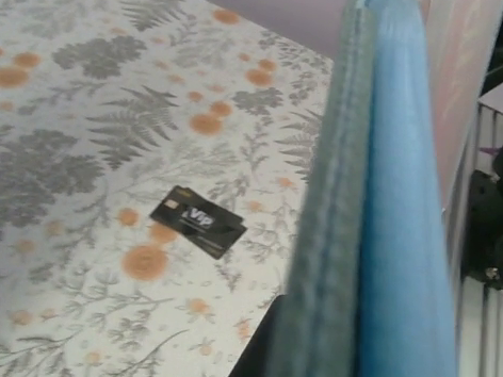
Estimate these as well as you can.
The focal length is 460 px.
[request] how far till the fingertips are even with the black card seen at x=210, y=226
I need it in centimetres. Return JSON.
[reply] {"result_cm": 33.7}
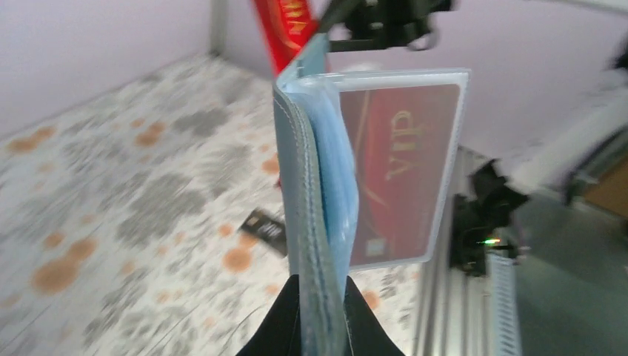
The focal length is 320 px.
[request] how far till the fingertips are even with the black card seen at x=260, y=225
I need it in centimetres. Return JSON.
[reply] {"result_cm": 36.6}
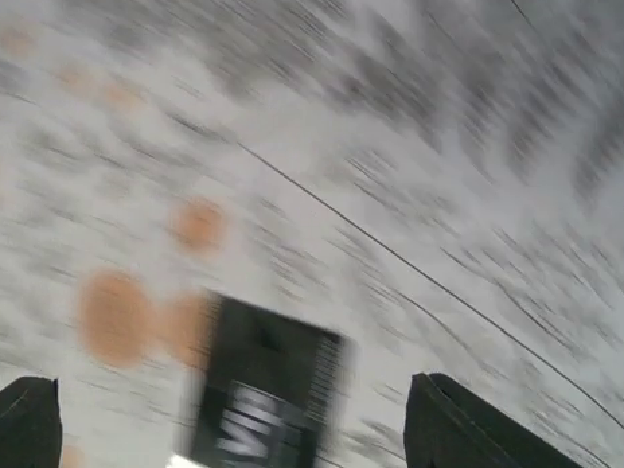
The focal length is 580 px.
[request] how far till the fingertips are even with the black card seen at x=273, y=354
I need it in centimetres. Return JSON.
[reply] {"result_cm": 8.7}
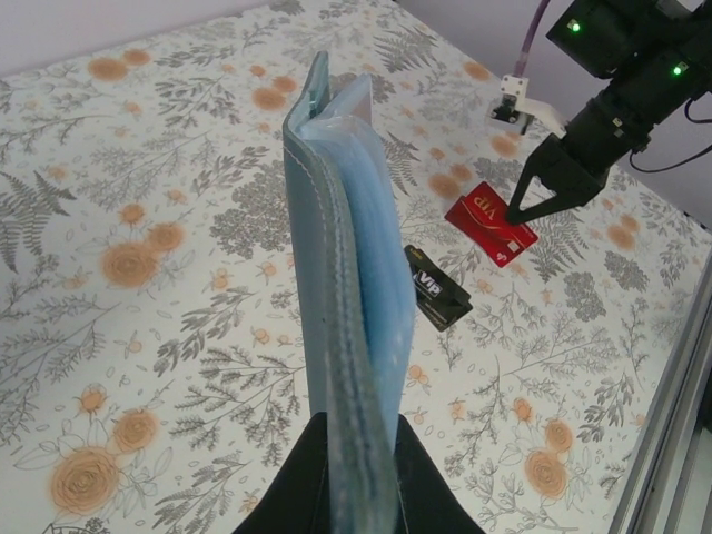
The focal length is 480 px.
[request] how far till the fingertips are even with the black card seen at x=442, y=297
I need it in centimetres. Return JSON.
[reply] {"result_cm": 35.9}
